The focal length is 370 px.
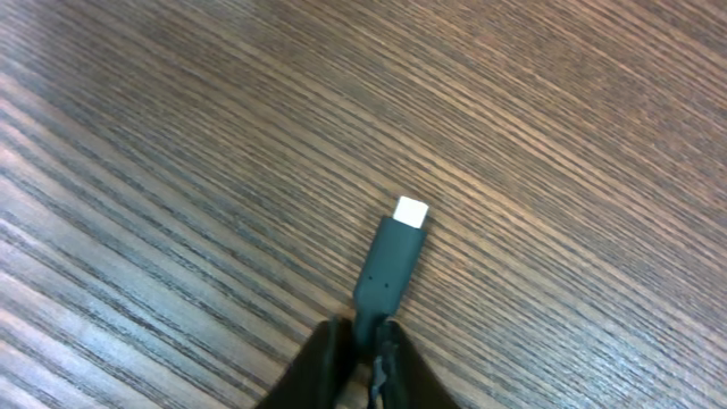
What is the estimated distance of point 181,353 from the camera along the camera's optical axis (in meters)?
0.097

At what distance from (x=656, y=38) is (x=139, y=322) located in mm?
159

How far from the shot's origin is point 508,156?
0.098 m

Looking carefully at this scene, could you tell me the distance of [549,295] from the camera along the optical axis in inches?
3.82

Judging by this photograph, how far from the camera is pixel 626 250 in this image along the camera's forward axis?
0.319 feet

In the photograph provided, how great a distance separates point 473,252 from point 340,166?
42mm

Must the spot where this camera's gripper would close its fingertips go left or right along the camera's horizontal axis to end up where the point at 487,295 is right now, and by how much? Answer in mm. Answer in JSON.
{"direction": "right", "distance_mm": 34}

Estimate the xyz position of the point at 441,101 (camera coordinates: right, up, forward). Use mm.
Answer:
(22, 27, 99)

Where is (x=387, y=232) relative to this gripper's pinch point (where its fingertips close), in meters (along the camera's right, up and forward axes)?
(0.007, 0.027, 0.000)

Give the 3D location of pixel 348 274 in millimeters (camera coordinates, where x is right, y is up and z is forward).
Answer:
(-3, -19, 97)

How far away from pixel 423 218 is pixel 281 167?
0.131 feet

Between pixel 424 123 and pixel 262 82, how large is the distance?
4.5 cm

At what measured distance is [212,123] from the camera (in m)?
0.099

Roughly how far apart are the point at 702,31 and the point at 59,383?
0.646ft

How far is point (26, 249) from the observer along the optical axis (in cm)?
9.8

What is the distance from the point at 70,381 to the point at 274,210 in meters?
0.070

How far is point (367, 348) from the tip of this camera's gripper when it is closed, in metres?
0.004

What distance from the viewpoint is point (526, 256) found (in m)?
0.097

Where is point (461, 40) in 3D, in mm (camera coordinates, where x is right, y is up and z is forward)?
(28, 44, 100)

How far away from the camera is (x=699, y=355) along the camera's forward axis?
0.315 ft

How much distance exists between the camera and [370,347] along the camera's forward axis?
0.314 ft
